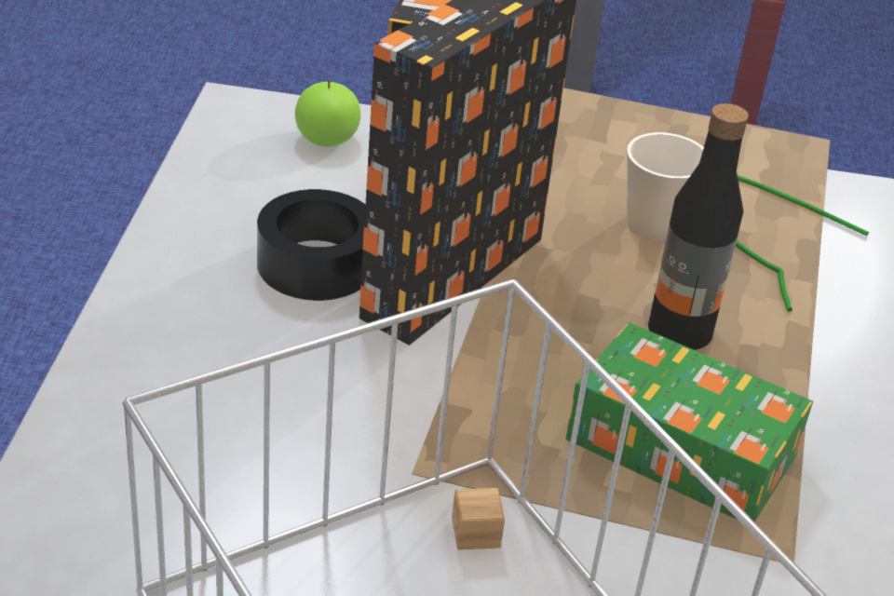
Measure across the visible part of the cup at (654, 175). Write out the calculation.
Physical size: about 10.5 cm
Endpoints: (630, 230), (672, 134)
Size in pixels = sqrt((672 - 630)^2 + (230 - 134)^2) = 105 px
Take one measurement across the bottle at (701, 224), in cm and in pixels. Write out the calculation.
Physical size: about 5.8 cm
Endpoints: (671, 217), (738, 233)
Size in pixels = sqrt((738 - 671)^2 + (233 - 217)^2) = 69 px
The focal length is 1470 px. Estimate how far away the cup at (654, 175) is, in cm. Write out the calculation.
Depth = focal length * physical size / size in pixels = 1470 * 10.5 / 105 = 147.0 cm
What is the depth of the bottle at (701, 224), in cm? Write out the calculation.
Depth = focal length * physical size / size in pixels = 1470 * 5.8 / 69 = 123.6 cm
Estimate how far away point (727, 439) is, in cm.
115.0
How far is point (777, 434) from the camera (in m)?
1.158
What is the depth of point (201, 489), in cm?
103.2
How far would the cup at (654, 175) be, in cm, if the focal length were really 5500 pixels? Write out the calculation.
Depth = focal length * physical size / size in pixels = 5500 * 10.5 / 105 = 550.0 cm
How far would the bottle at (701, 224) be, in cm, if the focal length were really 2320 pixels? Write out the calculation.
Depth = focal length * physical size / size in pixels = 2320 * 5.8 / 69 = 195.0 cm
